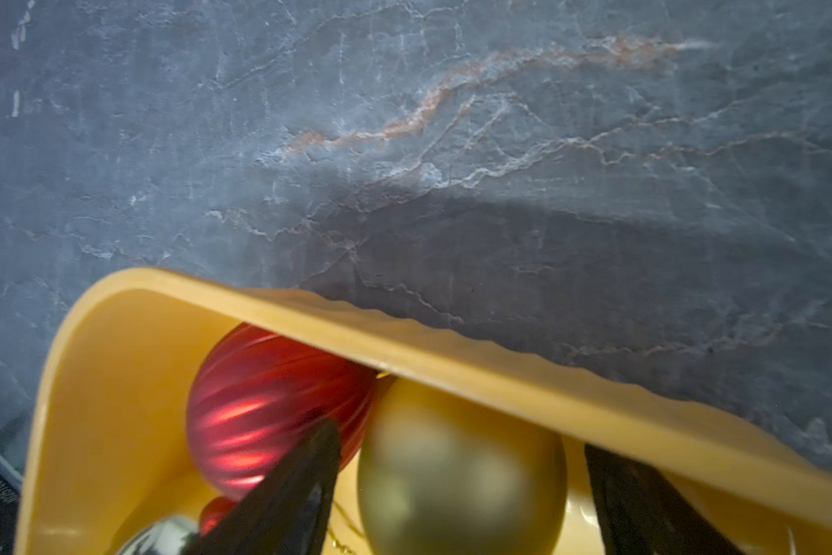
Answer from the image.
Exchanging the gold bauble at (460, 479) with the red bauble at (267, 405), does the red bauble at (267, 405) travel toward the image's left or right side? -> Right
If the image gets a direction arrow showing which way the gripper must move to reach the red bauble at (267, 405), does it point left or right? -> Left
